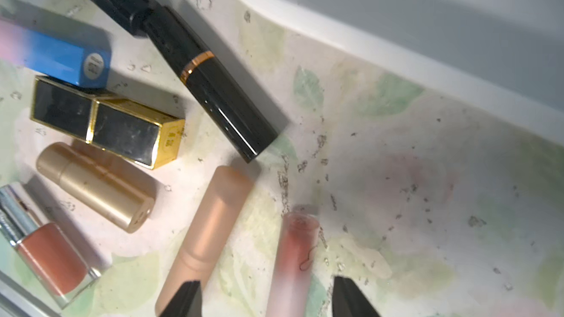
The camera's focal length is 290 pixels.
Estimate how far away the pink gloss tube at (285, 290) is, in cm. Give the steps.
True size ~ 1.8 cm
Edge pixels: (270, 288), (308, 295)
Size in pixels = sqrt((308 - 270)**2 + (295 - 288)**2) = 39 px
Distance from the camera = focal length * true size / size in pixels = 290 * 1.8 / 39 = 13.4 cm
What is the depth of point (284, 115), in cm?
14.6
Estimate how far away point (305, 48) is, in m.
0.14
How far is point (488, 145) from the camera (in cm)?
12.8
